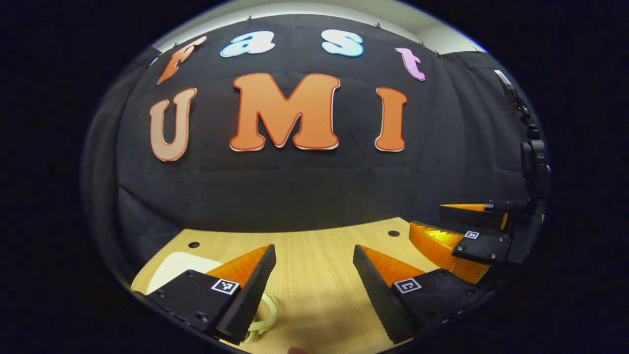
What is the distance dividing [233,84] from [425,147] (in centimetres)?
78.8

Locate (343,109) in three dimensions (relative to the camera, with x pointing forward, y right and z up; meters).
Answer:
(0.485, 0.099, 0.275)

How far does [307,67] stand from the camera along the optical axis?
0.408m

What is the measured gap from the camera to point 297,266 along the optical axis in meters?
0.431

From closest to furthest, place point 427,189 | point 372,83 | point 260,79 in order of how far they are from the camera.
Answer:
point 260,79, point 372,83, point 427,189

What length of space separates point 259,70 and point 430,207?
974 millimetres

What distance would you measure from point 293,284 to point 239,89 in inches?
26.86

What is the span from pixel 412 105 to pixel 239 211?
833mm

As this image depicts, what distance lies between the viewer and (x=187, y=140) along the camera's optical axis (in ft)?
1.270

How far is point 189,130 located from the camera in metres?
0.378

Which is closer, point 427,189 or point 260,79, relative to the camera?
point 260,79

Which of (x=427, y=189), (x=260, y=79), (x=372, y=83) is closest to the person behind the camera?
(x=260, y=79)

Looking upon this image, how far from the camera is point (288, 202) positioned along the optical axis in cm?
54.8

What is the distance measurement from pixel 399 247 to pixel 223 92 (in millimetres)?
871

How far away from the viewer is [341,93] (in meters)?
0.466

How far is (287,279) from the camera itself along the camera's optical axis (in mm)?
365

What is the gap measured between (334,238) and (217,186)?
1.627 feet

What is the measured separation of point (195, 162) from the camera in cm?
42.1

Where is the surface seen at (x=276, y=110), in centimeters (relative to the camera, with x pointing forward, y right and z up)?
(43.0, -11.6, 24.3)

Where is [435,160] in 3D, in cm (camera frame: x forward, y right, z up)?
(54.0, 53.3, 10.0)

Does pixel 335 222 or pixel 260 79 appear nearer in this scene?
pixel 260 79

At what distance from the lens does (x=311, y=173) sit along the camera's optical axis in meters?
0.533
